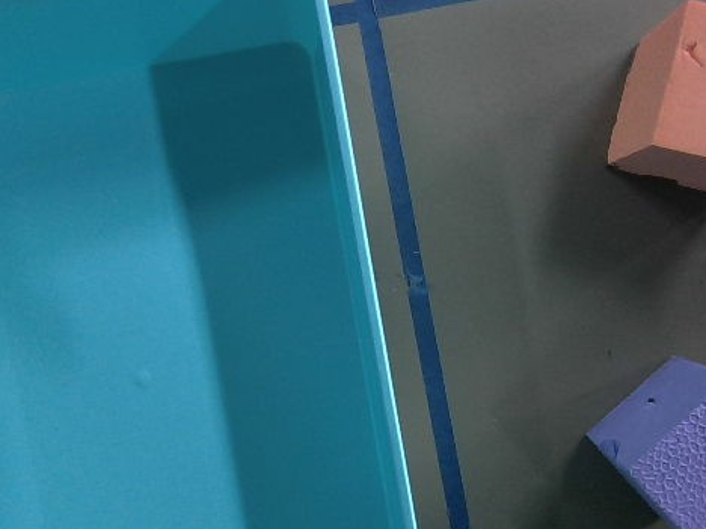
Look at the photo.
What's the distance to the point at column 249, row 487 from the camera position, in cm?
Maybe 34.9 centimeters.

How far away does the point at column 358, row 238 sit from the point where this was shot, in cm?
24.6 centimeters from the camera.

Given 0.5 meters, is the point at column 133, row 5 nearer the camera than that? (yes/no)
Yes.

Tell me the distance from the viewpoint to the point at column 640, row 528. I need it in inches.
I'd say 13.7 inches.

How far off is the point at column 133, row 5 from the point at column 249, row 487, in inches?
8.9 inches or so.

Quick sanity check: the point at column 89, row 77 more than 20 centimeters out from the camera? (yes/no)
Yes.

